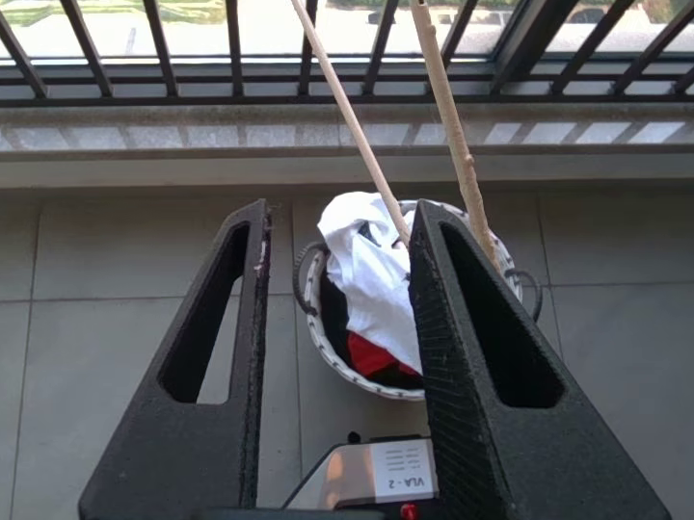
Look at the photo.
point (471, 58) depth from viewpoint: 1.3 meters
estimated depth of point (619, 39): 1.3 meters
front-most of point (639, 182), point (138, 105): Point (138, 105)
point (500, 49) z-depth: 1.3 meters
